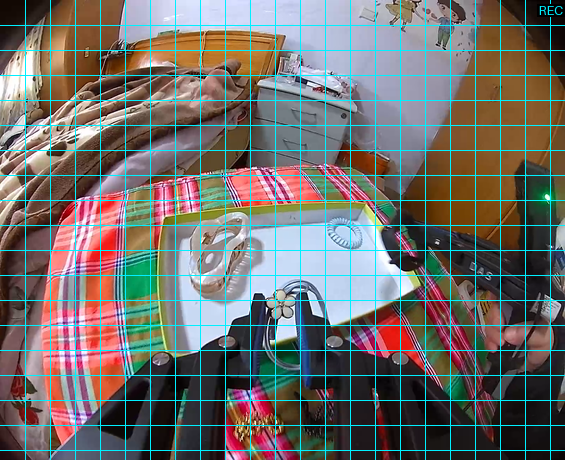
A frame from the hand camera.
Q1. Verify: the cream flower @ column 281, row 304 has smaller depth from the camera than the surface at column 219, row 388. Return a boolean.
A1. False

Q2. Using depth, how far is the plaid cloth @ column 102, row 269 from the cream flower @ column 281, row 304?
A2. 211 millimetres

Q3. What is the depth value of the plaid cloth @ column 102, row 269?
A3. 184 millimetres

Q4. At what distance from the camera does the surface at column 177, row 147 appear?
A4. 470 millimetres

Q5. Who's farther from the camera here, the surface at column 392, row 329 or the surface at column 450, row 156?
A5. The surface at column 450, row 156

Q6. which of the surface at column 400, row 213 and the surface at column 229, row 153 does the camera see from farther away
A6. The surface at column 229, row 153

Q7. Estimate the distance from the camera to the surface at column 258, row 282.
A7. 224 millimetres

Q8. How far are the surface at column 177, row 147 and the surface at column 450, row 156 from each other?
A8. 1243 millimetres

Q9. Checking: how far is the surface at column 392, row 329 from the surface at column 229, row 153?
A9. 792 millimetres

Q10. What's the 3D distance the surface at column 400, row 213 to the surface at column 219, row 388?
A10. 197 millimetres

